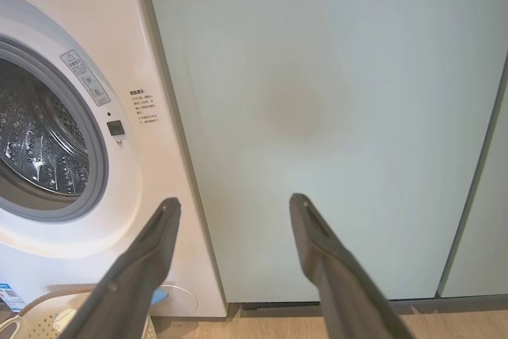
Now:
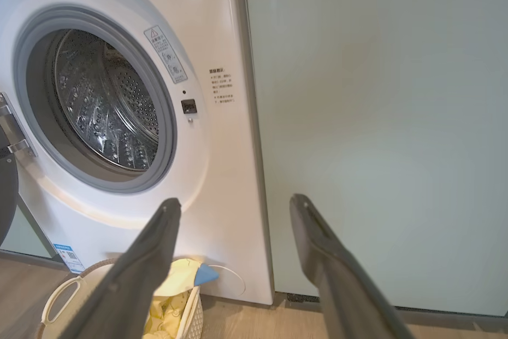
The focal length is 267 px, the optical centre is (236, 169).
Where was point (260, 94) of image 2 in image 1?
[183, 112]
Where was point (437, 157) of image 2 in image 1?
[351, 160]
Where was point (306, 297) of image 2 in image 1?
[260, 304]
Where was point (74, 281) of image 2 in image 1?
[12, 322]
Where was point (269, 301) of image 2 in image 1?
[223, 313]
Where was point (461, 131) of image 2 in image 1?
[367, 135]
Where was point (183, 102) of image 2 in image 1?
[109, 124]
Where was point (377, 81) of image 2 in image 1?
[288, 95]
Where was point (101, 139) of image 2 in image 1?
[37, 165]
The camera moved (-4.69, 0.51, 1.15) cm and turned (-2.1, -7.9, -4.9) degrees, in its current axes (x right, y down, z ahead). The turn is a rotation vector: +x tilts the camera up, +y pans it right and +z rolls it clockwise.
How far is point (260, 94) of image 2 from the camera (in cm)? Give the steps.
In image 1: (183, 112)
Lens distortion: small
Corrected for the turn = (183, 112) rotated by (2.1, 7.9, 4.9) degrees = (226, 100)
Disparity in x = 226 - 260 = -34 px
Pixels from centre = 226 - 236 = -10 px
Depth = (focal length * move right - pixels from centre * move ahead) / disparity = (267 * (-4.69) - (-10) * 1.15) / (-34) = (-1252.23 - (-11.5)) / (-34) = -1240.73 / (-34) = 36.5 cm
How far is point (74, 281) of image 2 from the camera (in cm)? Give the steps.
In image 1: (12, 322)
Lens distortion: too large to triangulate
Depth: about 57.3 cm
